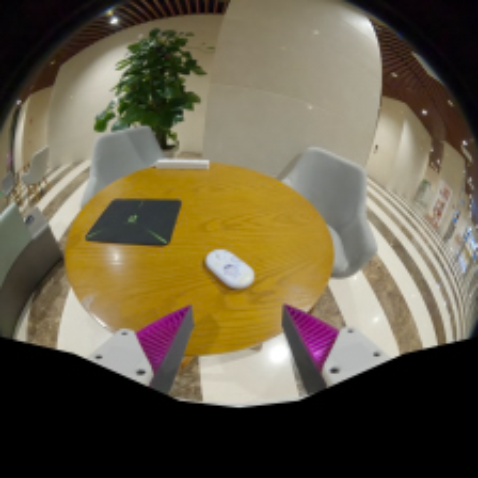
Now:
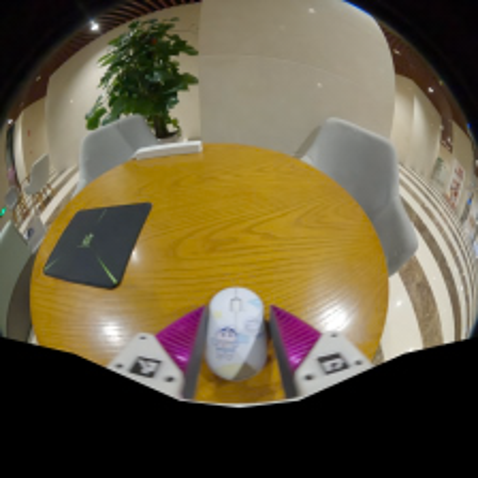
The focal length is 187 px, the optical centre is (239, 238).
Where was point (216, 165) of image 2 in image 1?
[221, 180]
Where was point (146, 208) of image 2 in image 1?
[177, 202]
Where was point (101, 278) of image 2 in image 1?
[151, 240]
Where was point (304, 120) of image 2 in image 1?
[288, 148]
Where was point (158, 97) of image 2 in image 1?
[165, 111]
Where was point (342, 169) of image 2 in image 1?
[316, 190]
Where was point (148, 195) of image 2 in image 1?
[176, 195]
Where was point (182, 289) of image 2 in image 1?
[211, 246]
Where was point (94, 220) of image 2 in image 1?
[134, 207]
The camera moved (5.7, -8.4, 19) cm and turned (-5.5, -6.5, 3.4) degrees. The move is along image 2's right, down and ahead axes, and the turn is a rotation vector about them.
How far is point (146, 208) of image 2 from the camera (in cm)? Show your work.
Match in image 1: (177, 202)
Lens distortion: too large to triangulate
Depth by eye ≈ 33.7 cm
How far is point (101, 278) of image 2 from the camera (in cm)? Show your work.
Match in image 1: (151, 240)
Lens distortion: too large to triangulate
Depth by eye ≈ 22.1 cm
